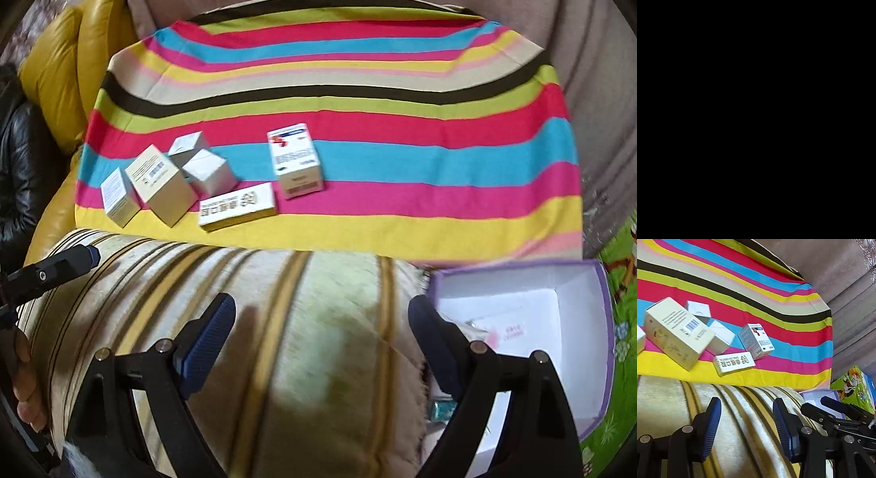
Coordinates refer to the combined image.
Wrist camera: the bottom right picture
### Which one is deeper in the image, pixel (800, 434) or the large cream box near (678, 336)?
Probably the large cream box near (678, 336).

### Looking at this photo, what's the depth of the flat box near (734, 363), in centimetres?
It's 25 cm away.

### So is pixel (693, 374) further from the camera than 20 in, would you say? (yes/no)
No

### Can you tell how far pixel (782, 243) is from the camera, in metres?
Pixel (782, 243) sits about 0.55 m away.

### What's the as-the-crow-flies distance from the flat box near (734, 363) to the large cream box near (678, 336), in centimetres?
About 11 cm.

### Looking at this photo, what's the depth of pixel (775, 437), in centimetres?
15 cm, roughly.

